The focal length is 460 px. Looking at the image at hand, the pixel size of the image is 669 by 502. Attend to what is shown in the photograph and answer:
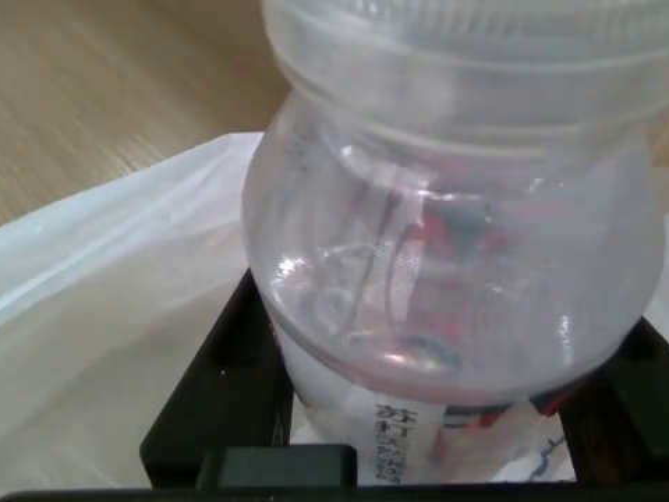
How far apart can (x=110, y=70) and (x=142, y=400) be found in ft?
0.803

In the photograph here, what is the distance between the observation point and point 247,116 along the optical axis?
32.4cm

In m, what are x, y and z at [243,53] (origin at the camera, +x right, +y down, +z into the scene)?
(-0.070, -0.155, 0.360)

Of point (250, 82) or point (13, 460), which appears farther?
point (250, 82)

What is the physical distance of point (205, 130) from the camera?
1.042 ft

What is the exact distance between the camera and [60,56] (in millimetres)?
361

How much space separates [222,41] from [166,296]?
0.703 ft

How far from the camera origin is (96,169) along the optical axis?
0.302 m

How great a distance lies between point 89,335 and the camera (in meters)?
0.274

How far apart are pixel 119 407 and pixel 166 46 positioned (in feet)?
0.884

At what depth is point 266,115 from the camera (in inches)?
12.81

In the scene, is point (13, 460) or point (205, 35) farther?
point (205, 35)

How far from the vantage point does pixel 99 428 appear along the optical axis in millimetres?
256

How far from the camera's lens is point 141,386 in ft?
0.874

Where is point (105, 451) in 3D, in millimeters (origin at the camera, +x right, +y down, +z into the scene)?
(-121, 107, 250)

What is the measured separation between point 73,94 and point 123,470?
25.8 cm

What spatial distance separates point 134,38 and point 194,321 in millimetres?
241

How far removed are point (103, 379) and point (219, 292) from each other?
79mm

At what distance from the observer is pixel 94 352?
10.75 inches

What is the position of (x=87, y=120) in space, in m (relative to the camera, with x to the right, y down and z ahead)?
(-0.169, -0.090, 0.325)
